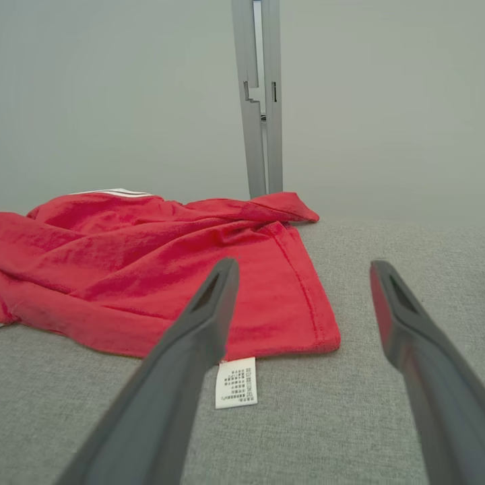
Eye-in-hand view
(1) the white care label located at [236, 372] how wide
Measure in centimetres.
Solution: 2.6 cm
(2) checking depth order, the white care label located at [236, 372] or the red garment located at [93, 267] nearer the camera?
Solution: the white care label
